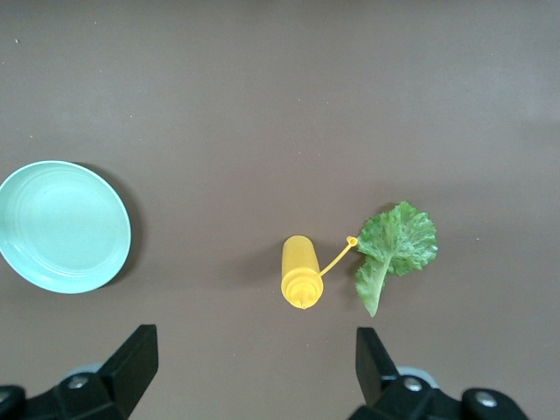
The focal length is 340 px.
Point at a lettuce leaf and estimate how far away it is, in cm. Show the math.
Position in the image: (397, 242)
Edge pixels: (356, 281), (427, 215)
Span in pixels = sqrt((427 - 356)^2 + (281 - 215)^2) = 97 px
Actual span: about 14.4 cm
Depth = focal length * actual span / span in pixels = 340 * 14.4 / 97 = 50.5 cm
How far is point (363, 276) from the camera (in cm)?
50.4
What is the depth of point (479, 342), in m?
0.554
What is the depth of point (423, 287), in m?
0.534
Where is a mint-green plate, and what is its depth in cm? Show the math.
Position in the image: (65, 223)
Edge pixels: (65, 162), (65, 292)
Span in pixels = 292 - 162 = 130 px
Actual span: about 19.7 cm
Depth = focal length * actual span / span in pixels = 340 * 19.7 / 130 = 51.5 cm
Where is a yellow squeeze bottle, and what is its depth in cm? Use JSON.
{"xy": [302, 282], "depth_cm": 37.1}
